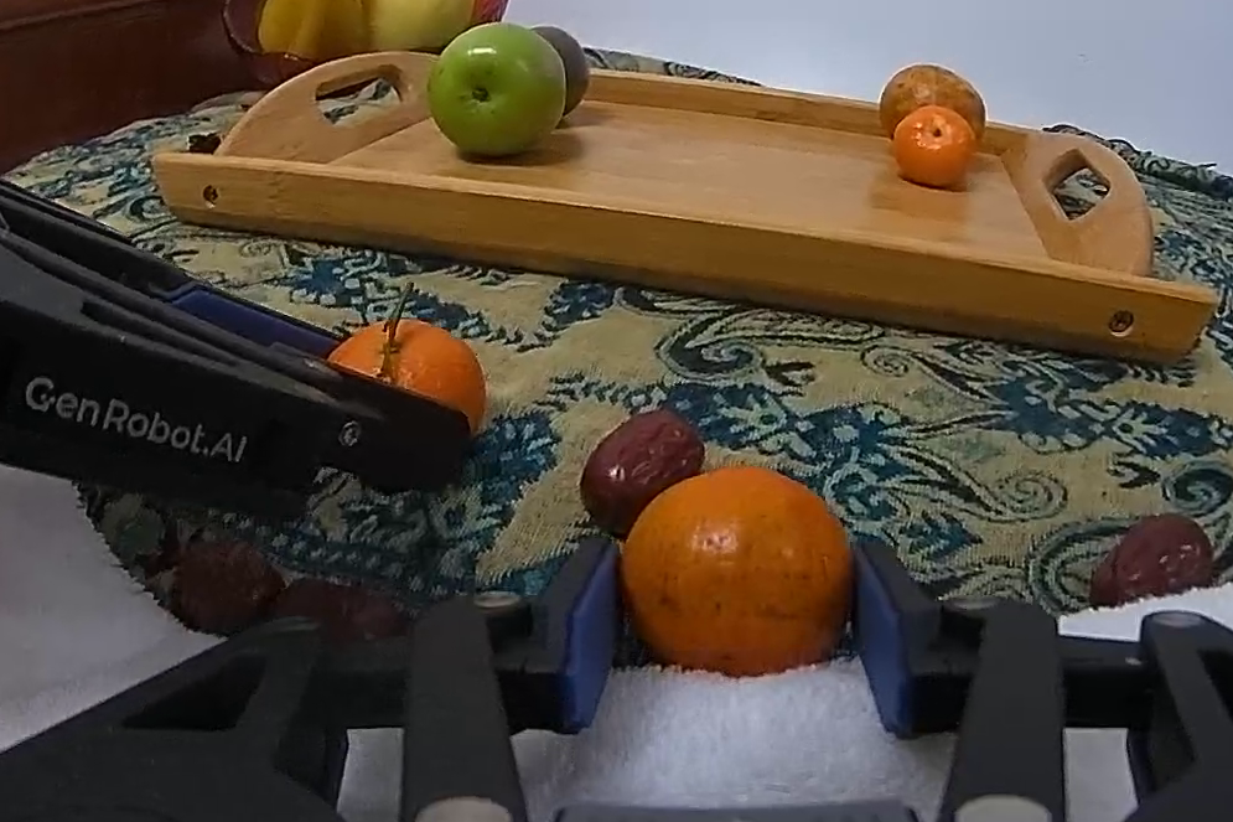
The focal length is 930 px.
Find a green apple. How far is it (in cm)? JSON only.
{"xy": [497, 78], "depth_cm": 35.6}
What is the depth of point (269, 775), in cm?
5.7
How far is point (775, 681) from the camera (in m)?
0.125
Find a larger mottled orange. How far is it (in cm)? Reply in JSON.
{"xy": [737, 564], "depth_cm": 12.4}
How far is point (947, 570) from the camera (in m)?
0.191
